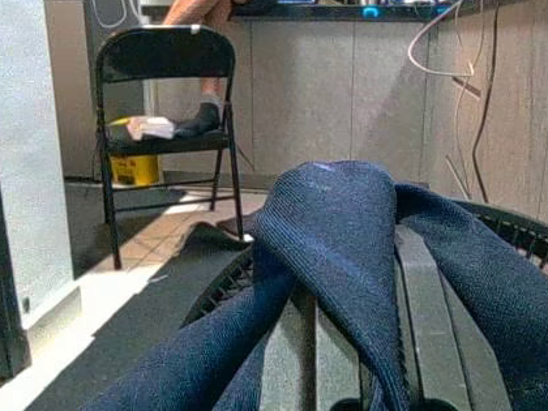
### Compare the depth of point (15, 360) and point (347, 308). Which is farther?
Point (15, 360).

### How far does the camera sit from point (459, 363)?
About 72 millimeters.

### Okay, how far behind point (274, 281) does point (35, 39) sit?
About 1066 millimeters.

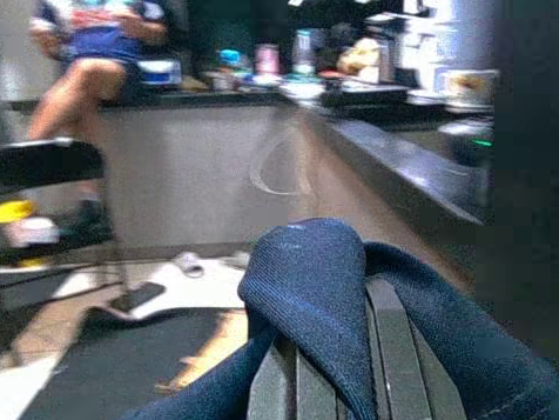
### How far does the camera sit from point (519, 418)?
About 96 millimeters.

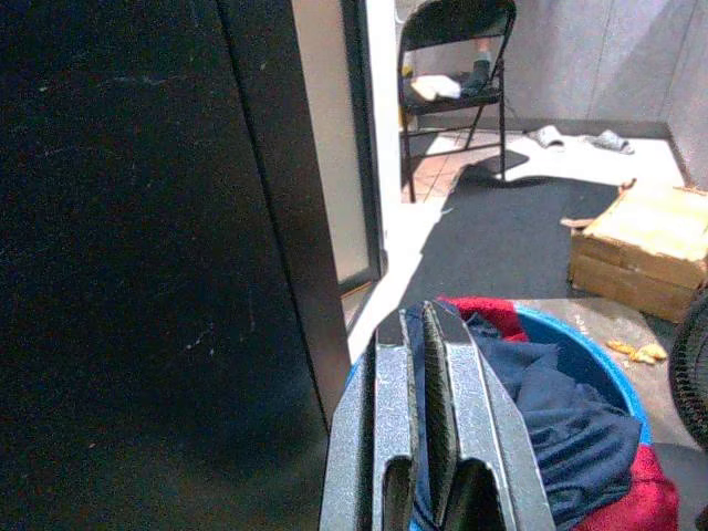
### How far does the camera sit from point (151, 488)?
About 284 millimeters.

